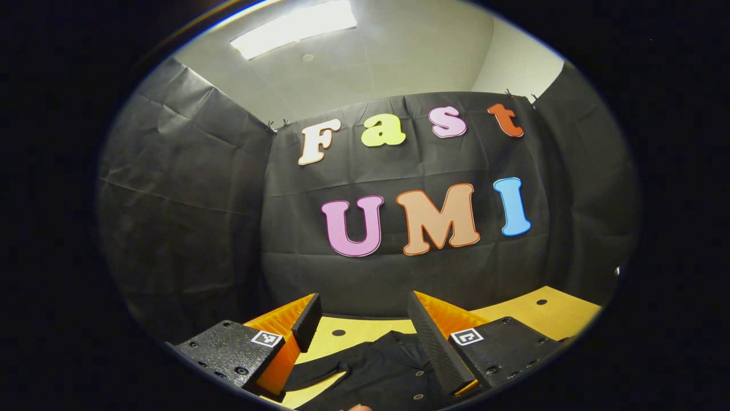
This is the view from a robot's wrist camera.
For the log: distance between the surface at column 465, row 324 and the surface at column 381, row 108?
I'd say 1123 mm.
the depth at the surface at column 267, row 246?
About 912 mm from the camera.
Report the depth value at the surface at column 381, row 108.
Around 915 mm.
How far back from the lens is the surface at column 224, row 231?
The camera is 648 mm from the surface at column 224, row 231.
